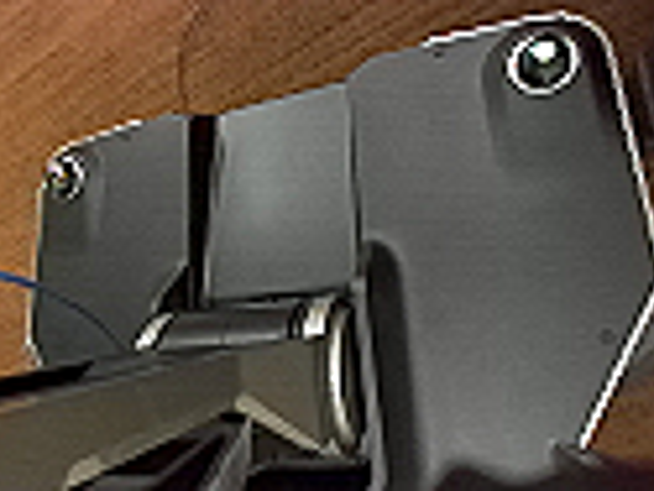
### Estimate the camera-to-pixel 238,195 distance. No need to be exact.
0.53 metres

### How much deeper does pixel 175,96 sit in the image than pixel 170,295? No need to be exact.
0.38 metres

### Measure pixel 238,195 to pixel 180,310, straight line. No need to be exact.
0.14 metres

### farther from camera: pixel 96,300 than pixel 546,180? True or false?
true

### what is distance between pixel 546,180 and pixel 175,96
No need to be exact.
0.71 metres

